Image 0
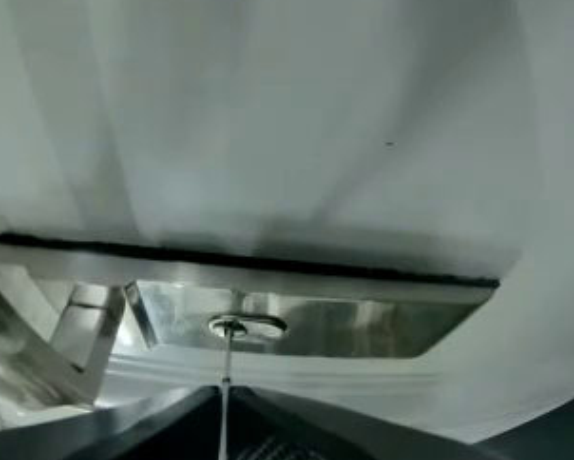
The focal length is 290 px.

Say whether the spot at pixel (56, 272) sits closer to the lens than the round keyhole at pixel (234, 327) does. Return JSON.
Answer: {"value": true}
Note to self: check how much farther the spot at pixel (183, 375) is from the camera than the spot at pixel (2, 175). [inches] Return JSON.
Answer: {"value_in": 4.9}
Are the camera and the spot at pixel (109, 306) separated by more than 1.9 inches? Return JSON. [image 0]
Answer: {"value": true}
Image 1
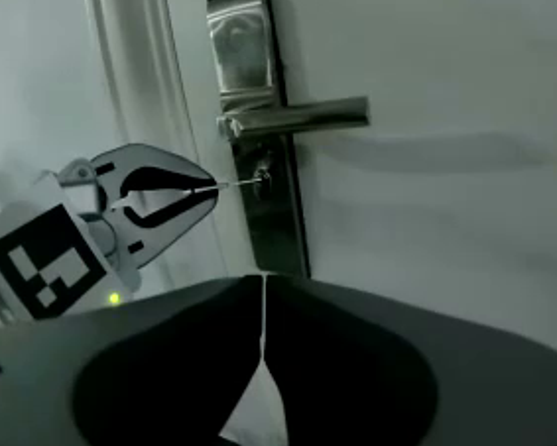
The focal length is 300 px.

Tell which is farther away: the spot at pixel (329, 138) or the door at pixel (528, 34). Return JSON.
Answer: {"value": "spot at pixel (329, 138)"}
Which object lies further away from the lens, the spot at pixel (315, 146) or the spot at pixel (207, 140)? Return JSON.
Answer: {"value": "spot at pixel (207, 140)"}
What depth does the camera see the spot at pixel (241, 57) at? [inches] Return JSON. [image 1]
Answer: {"value_in": 10.0}
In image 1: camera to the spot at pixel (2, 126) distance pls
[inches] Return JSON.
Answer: {"value_in": 23.3}
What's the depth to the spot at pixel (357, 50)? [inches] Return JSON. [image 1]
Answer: {"value_in": 8.6}
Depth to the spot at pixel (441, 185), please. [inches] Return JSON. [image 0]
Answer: {"value_in": 3.9}
